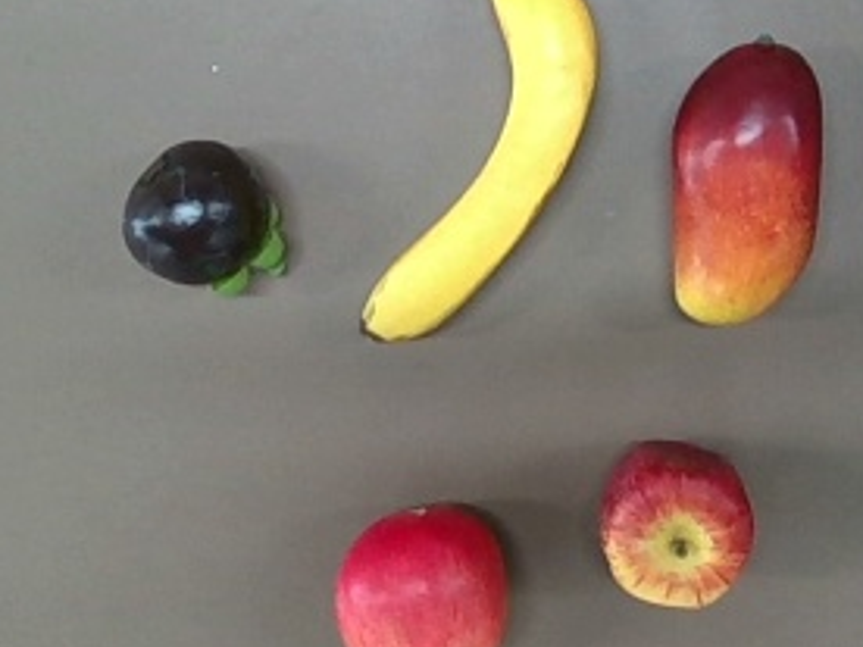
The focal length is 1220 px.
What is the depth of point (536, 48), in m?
0.509
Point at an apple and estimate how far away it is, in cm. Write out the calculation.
Location: (676, 526)
Opposite edges: (678, 442), (678, 607)
Size in pixels = 607 - 442 = 165 px
Real size ≈ 7.1 cm
Distance from the camera = focal length · real size / size in pixels = 1220 · 7.1 / 165 = 52.5 cm
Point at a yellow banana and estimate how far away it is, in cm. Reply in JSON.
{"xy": [426, 285], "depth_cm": 52.4}
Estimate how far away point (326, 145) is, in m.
0.550
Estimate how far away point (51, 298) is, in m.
0.563
